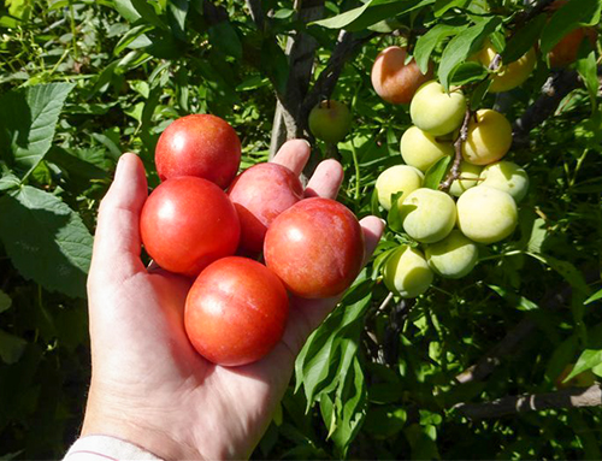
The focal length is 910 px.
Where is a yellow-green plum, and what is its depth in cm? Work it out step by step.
Location: (487, 214)
Opposite edges: (458, 206), (517, 222)
Size in pixels = sqrt((517 - 458)**2 + (222 - 206)**2) = 61 px
True size ~ 3.6 cm
Distance = focal length * true size / size in pixels = 910 * 3.6 / 61 = 53.7 cm
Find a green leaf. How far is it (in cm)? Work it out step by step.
Location: (464, 47)
Opposite edges: (438, 76), (493, 17)
Size in pixels = sqrt((493 - 438)**2 + (76 - 17)**2) = 81 px
True size ~ 4.2 cm
Distance = focal length * true size / size in pixels = 910 * 4.2 / 81 = 47.2 cm
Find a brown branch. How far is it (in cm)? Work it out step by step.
Location: (458, 153)
Opposite edges: (446, 191), (468, 107)
Size in pixels = sqrt((468 - 446)**2 + (191 - 107)**2) = 87 px
True size ~ 5.4 cm
Distance = focal length * true size / size in pixels = 910 * 5.4 / 87 = 56.5 cm
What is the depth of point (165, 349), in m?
0.516
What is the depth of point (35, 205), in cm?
55.3
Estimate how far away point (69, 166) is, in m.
0.626
